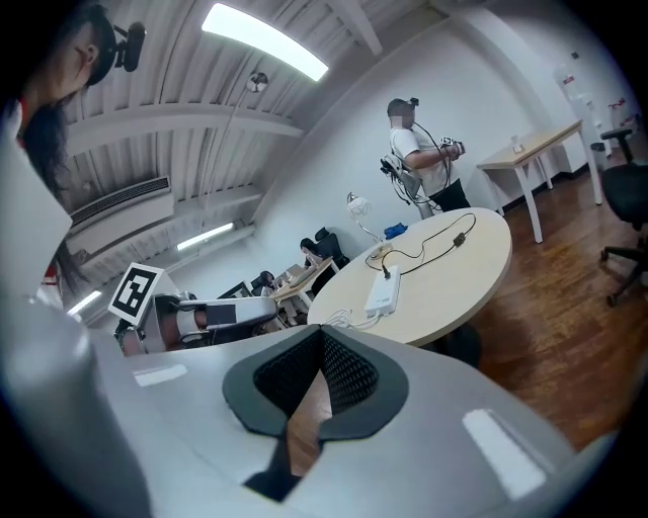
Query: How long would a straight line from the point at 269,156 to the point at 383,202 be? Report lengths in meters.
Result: Around 2.114 meters, point to point.
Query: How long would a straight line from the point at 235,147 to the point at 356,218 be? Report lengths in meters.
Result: Around 2.170 meters, point to point.
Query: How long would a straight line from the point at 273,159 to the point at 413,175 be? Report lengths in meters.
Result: Around 2.371 meters, point to point.
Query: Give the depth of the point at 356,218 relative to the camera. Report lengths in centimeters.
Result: 76.3 centimeters.
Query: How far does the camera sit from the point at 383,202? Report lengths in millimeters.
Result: Around 1859 millimeters.
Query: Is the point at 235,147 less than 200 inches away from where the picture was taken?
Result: yes
